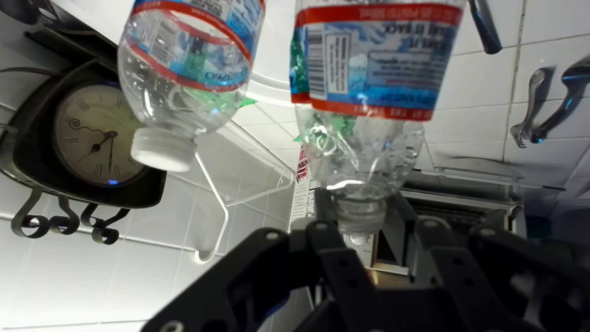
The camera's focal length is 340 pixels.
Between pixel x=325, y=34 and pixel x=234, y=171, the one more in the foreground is pixel x=325, y=34.
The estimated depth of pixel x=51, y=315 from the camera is 16.0 inches.
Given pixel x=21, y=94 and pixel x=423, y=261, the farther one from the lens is pixel x=21, y=94.
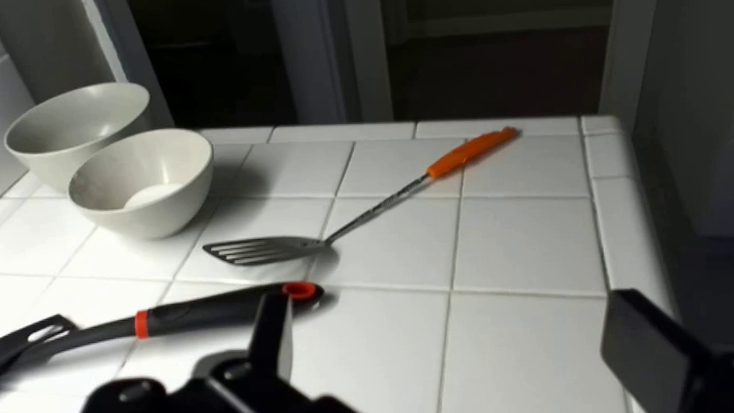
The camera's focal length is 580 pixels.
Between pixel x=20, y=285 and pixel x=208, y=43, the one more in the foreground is pixel x=20, y=285.
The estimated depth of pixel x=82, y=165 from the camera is 19.3 inches.
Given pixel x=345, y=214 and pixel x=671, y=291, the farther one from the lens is pixel x=345, y=214.
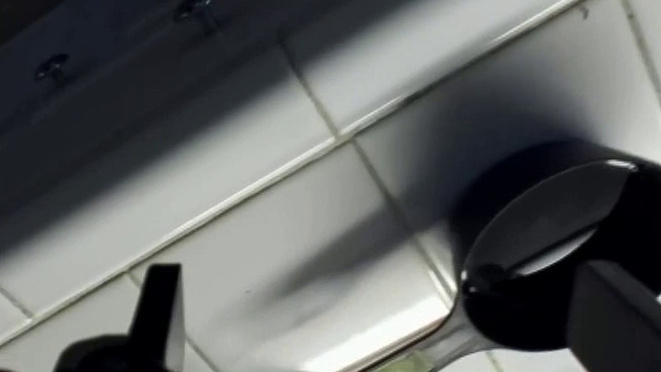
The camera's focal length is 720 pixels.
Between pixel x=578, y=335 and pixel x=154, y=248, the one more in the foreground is pixel x=578, y=335.
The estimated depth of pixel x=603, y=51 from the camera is 11.5 inches.
